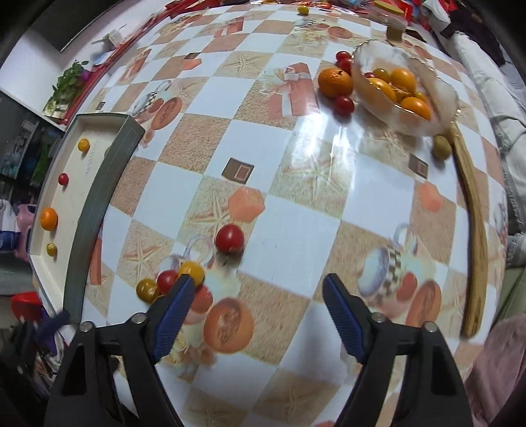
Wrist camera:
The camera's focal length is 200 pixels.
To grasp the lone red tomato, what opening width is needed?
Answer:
2.1 cm or so.
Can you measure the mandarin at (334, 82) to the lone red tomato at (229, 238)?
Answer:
Close to 17.4 cm.
